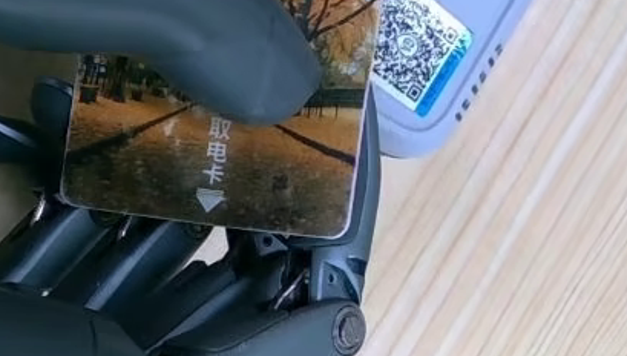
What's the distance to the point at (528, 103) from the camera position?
21.5 centimeters.
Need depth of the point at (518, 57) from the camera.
21.0 centimeters.
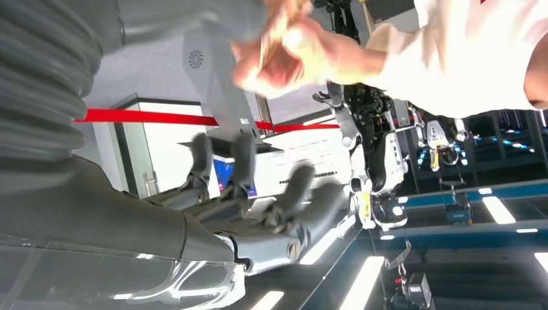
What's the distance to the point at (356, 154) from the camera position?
171.8 centimeters.
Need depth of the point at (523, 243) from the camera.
318.4 centimeters.
